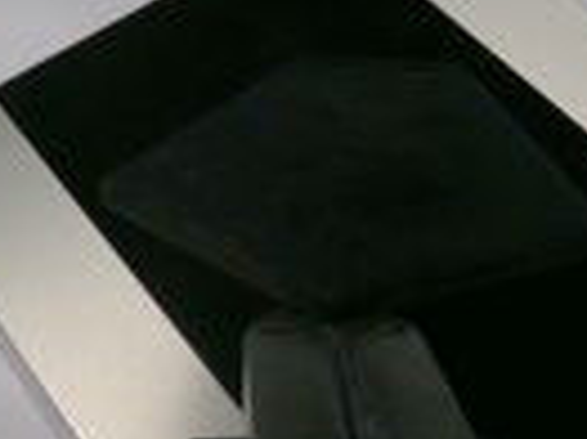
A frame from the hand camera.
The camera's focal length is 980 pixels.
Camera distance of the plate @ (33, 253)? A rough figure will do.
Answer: ~8 inches
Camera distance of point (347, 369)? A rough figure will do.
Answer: ~4 inches
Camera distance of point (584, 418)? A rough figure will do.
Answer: ~7 inches
